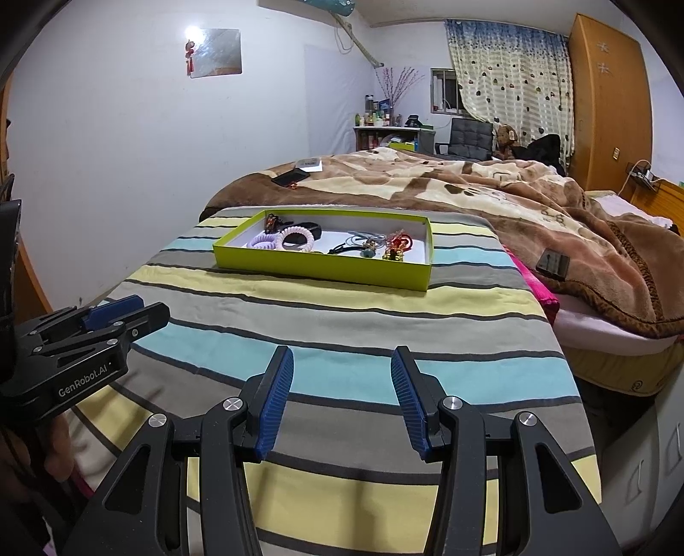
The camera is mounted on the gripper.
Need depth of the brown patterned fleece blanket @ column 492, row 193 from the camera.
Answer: 84.9 cm
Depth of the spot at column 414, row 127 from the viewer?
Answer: 220.8 cm
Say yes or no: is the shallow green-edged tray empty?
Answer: No, it holds several small items.
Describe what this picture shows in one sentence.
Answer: Black gripper jaws with blue pads reach over a striped cloth holding a shallow green tray of hair ties and small trinkets, with a blanket-covered bed, a curtain and a wooden wardrobe behind.
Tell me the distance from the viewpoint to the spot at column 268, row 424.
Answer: 7.3 cm
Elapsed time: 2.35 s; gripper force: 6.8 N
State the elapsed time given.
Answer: The elapsed time is 2.35 s.
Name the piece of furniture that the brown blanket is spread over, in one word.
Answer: Bed
